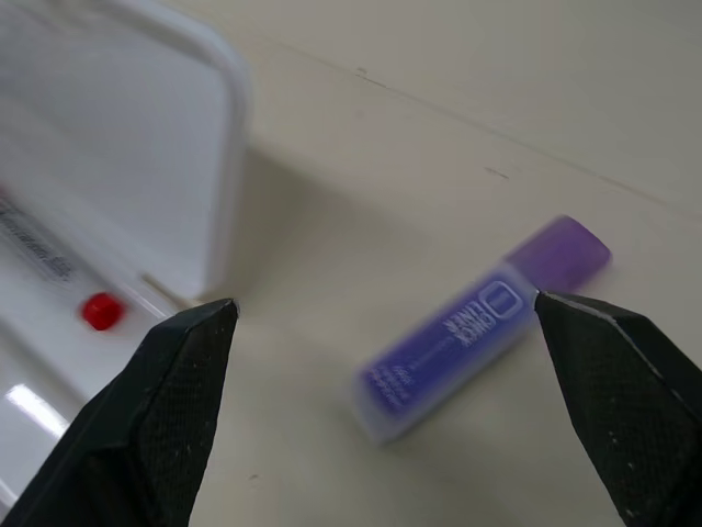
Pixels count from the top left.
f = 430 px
| pixel (409, 105) depth | 22.8 centimetres |
| the purple highlighter located at (474, 331) depth | 15.4 centimetres |
| pixel (680, 380) depth | 6.2 centimetres |
| pixel (32, 323) depth | 17.3 centimetres |
| pixel (488, 257) depth | 18.3 centimetres |
| pixel (368, 239) depth | 18.6 centimetres |
| pixel (368, 239) / the purple highlighter located at (474, 331) distance | 5.9 centimetres |
